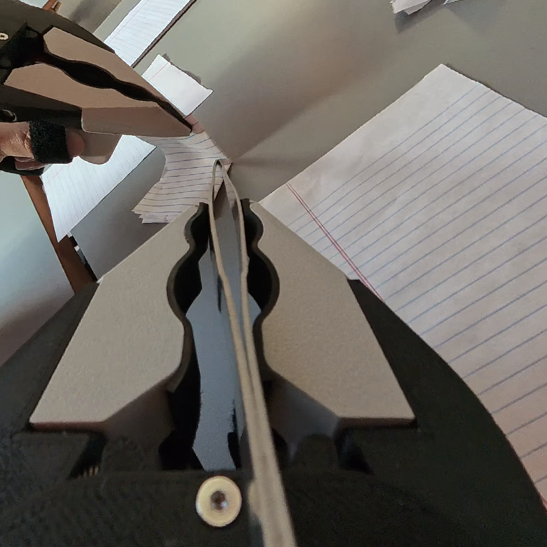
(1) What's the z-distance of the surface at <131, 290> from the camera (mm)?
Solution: 89
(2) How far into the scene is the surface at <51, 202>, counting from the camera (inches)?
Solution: 13.3
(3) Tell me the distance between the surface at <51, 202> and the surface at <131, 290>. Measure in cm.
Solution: 31.6
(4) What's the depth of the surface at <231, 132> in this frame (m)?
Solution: 0.261
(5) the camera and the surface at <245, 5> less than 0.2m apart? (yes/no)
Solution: no
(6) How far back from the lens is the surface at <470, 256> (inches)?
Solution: 6.4
